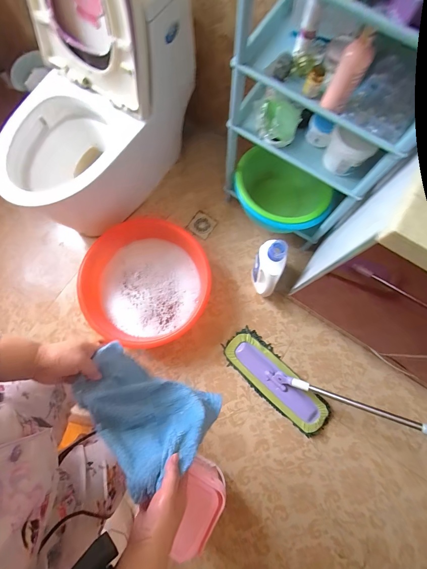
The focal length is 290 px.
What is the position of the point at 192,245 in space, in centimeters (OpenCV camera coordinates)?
(-8.8, -15.9, 118.1)

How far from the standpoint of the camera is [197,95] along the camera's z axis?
122.0 centimetres

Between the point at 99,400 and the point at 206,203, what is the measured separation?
3.534 ft

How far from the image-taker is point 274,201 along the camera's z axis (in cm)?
130.2

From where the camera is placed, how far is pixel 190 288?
3.864 feet

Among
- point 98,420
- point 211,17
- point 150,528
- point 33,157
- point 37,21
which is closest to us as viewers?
point 150,528

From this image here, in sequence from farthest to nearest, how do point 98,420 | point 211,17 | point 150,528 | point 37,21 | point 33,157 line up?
point 33,157
point 211,17
point 37,21
point 98,420
point 150,528

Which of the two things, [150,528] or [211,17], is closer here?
[150,528]

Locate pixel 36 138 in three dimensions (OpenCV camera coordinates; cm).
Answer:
(-67.3, -55.4, 108.7)

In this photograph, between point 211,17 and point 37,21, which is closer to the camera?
point 37,21

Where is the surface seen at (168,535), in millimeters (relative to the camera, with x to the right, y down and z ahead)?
(-58, 322, 367)

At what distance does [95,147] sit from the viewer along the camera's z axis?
43.76 inches

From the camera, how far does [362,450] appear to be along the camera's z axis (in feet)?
3.585

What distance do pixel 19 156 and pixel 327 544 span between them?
72.62 inches

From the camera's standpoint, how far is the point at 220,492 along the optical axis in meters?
0.883

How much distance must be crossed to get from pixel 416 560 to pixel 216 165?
173.5cm

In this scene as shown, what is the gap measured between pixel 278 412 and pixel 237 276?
1.878 ft

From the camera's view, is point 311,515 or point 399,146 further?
point 311,515

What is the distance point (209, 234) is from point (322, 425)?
0.915 metres

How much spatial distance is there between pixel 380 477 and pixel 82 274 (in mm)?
1383

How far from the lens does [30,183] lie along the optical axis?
1.165m

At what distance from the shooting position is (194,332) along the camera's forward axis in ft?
3.928

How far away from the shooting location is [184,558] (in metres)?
0.783
